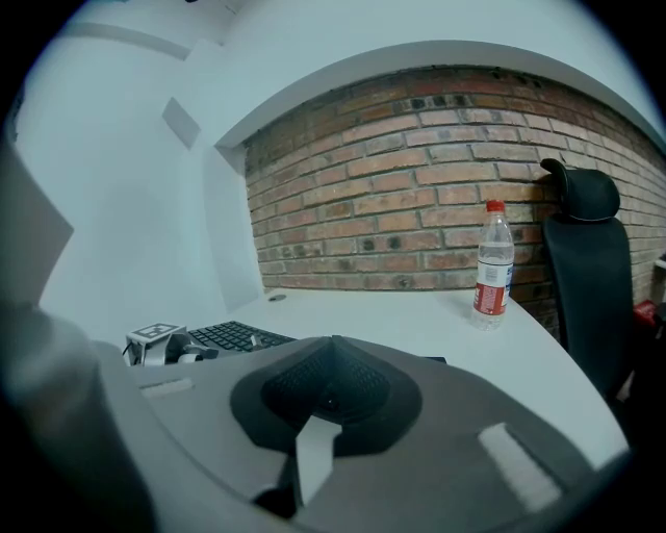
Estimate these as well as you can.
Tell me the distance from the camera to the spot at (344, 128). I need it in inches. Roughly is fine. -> 16in.
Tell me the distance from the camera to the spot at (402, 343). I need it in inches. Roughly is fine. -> 10in.
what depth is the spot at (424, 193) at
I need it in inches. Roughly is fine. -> 14in.
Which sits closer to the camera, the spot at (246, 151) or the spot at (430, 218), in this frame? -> The spot at (430, 218).
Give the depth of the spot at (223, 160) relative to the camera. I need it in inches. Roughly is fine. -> 20in.
